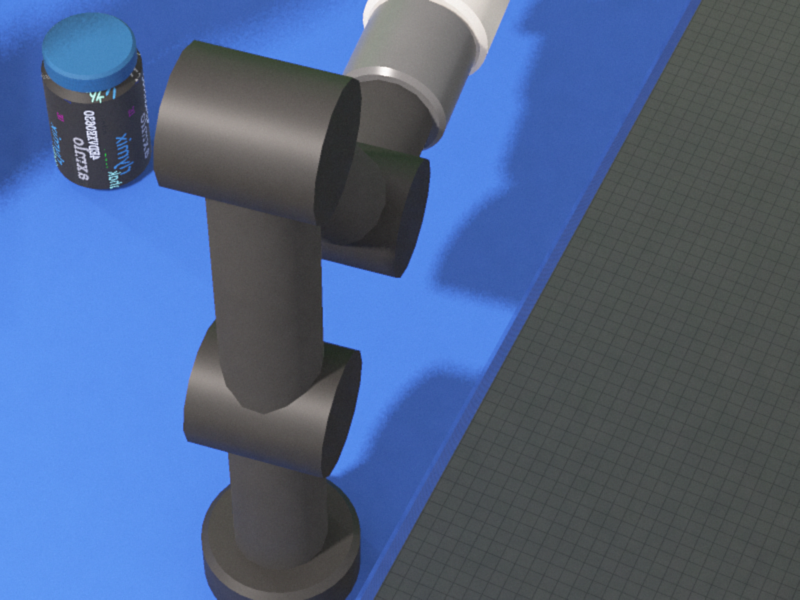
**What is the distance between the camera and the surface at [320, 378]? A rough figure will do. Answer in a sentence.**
It's about 111 cm away.

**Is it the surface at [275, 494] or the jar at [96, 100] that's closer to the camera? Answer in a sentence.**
It's the surface at [275, 494].

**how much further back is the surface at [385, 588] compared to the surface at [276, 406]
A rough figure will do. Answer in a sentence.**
The gap is 99 cm.

